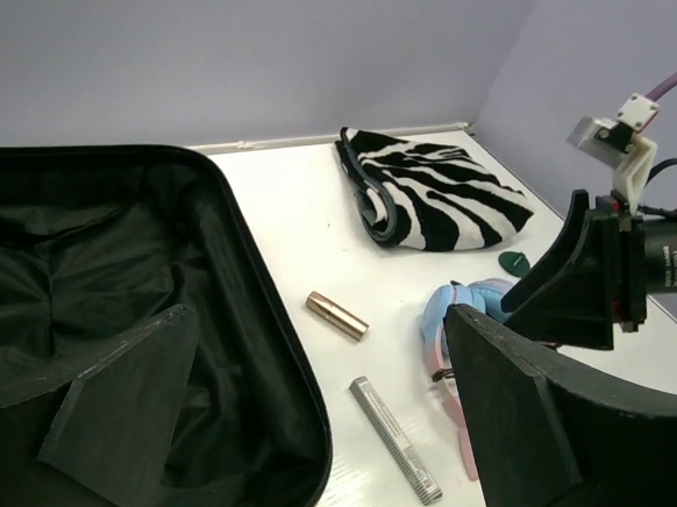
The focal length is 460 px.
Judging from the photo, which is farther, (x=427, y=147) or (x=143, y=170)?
(x=427, y=147)

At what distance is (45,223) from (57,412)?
0.50m

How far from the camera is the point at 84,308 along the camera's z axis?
45.0cm

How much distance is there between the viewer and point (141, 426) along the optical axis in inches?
4.15

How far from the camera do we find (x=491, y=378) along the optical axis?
0.10m

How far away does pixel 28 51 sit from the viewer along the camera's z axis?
532 millimetres

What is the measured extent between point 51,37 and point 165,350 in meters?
0.58

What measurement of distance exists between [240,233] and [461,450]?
12.53 inches

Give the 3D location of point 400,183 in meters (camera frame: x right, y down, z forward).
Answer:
(0.095, -0.107, 0.695)

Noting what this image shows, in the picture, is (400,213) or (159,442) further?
(400,213)

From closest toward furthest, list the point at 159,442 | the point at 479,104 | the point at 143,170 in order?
the point at 159,442 < the point at 143,170 < the point at 479,104

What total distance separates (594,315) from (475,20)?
680mm

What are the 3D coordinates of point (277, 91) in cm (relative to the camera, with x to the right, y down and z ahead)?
(-9.8, -26.0, 73.2)

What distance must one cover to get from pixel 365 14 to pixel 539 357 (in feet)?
2.40

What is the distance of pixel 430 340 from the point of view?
0.53 meters

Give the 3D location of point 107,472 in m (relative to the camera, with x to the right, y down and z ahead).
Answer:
(-0.046, 0.044, 0.090)

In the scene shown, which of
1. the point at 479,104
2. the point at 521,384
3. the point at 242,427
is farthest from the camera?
the point at 479,104

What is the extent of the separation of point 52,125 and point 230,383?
0.45 metres

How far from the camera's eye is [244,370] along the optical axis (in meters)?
0.41

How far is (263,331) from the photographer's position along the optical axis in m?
0.41

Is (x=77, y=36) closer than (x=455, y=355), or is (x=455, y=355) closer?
(x=455, y=355)

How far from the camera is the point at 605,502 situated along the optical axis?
0.07 metres

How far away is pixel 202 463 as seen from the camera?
38.4cm
